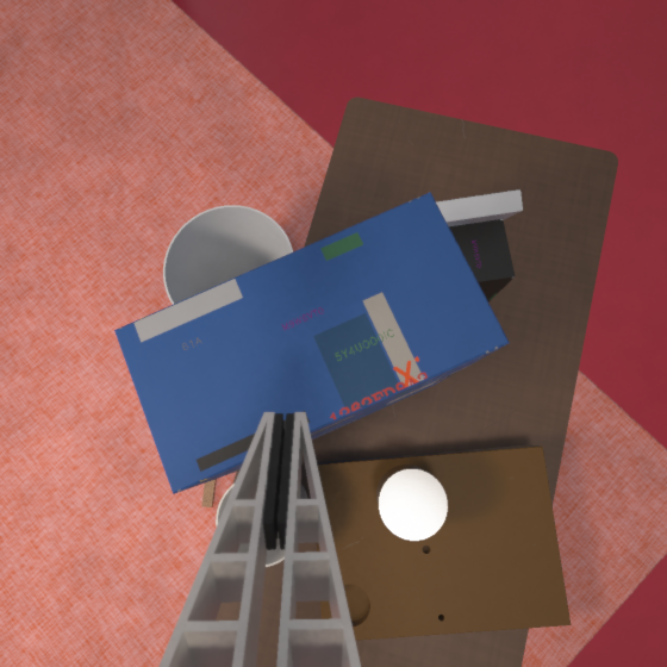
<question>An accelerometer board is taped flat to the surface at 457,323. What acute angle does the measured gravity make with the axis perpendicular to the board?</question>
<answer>Approximately 0°</answer>
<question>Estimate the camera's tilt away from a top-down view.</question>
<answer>Approximately 11°</answer>
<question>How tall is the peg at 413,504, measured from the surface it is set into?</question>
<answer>Approximately 1.7 inches</answer>
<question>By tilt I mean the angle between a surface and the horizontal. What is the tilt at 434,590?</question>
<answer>Approximately 0°</answer>
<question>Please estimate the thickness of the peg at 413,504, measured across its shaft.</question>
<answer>Approximately 1.8 inches</answer>
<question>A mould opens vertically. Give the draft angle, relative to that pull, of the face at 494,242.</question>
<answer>Approximately 90°</answer>
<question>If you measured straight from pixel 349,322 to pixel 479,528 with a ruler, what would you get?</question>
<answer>Approximately 9.5 inches</answer>
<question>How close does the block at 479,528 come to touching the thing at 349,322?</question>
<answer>Approximately 0.7 inches</answer>
